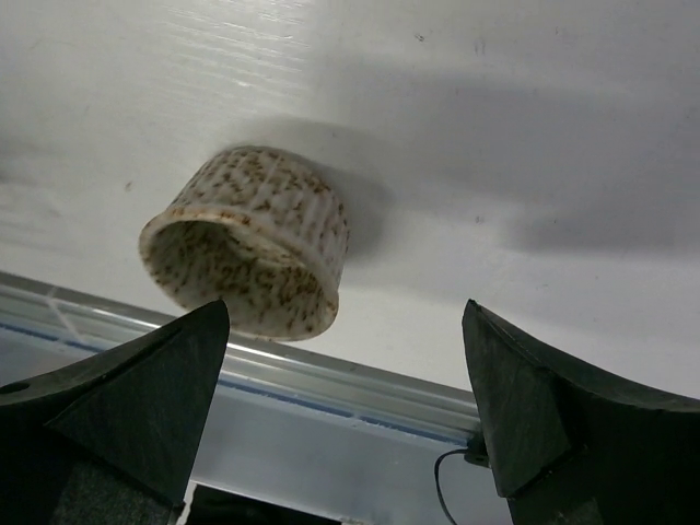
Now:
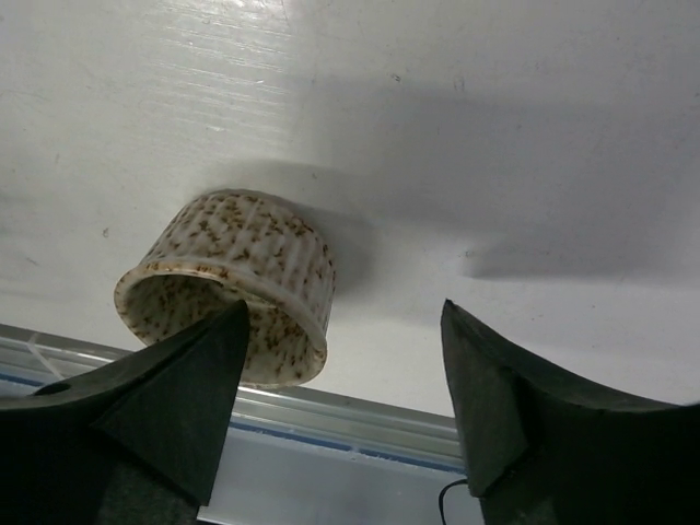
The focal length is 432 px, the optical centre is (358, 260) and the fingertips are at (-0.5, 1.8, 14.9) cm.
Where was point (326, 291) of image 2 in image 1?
[340, 248]
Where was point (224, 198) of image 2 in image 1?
[247, 153]
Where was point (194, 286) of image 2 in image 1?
[211, 241]
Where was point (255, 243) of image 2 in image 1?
[275, 196]
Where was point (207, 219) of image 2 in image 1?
[230, 171]
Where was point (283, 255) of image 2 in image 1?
[302, 209]
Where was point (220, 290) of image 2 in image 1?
[236, 247]
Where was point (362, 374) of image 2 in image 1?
[368, 339]
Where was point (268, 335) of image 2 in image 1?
[281, 292]
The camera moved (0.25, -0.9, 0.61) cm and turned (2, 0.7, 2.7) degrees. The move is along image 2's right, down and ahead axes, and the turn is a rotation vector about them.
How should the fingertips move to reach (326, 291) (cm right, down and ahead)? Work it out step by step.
In image 1: (340, 248)
Lens distortion: small
Without the rotation = (340, 248) rotated by (-2, -0.7, -2.7) degrees = (335, 264)
Parallax in y = 264 - 291 = -27 px
Pixels from centre = 264 - 260 = 4 px
Depth = (focal length * move down - pixels from centre * move ahead) / parallax = (432 * (-0.9) - 4 * 0.61) / (-27) = (-388.8 - 2.44) / (-27) = -391.24 / (-27) = 14.5 cm
Right of the camera = (x - centre x) * depth / focal length = (326 - 358) * 14.5 / 432 = -1.1 cm
Down from the camera = (y - centre y) * depth / focal length = (291 - 260) * 14.5 / 432 = 1.0 cm
Offset = (right, down, depth) - fingertips = (-1.1, 1.0, 14.5) - (-0.5, 1.8, 14.9) = (-0.6, -0.8, -0.4) cm
Is that point where the fingertips would close? yes
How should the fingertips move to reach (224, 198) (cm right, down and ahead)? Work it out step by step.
In image 1: (247, 153)
Lens distortion: small
Without the rotation = (247, 153) rotated by (-2, -0.7, -2.7) degrees = (238, 174)
Parallax in y = 174 - 198 = -24 px
Pixels from centre = 174 - 260 = -86 px
Depth = (focal length * move down - pixels from centre * move ahead) / parallax = (432 * (-0.9) - (-86) * 0.61) / (-24) = (-388.8 - (-52.46)) / (-24) = -336.34 / (-24) = 14.0 cm
Right of the camera = (x - centre x) * depth / focal length = (224 - 358) * 14.0 / 432 = -4.3 cm
Down from the camera = (y - centre y) * depth / focal length = (198 - 260) * 14.0 / 432 = -2.0 cm
Offset = (right, down, depth) - fingertips = (-4.3, -2.0, 14.0) - (-0.5, 1.8, 14.9) = (-3.8, -3.8, -0.9) cm
Is that point where the fingertips would close? no
